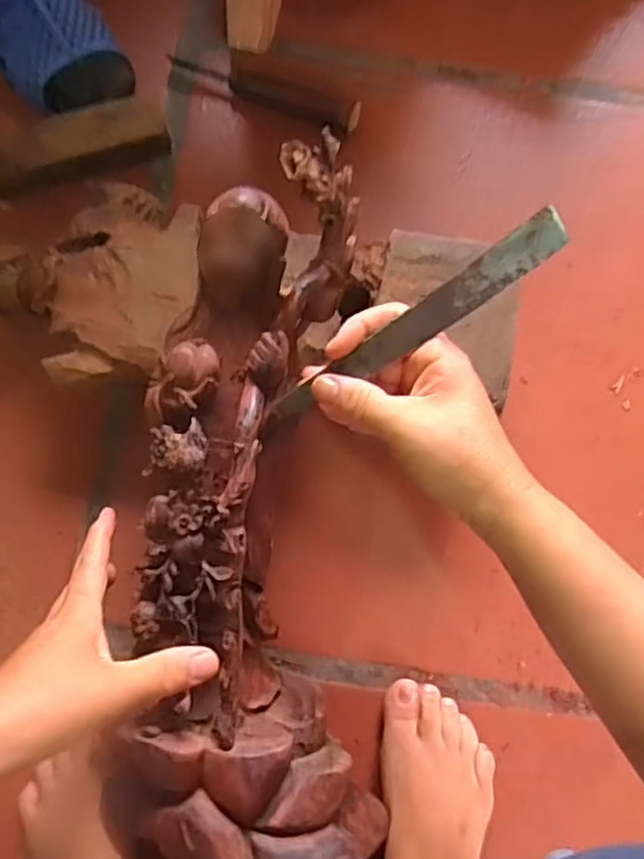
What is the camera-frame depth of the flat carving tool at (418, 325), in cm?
35.2
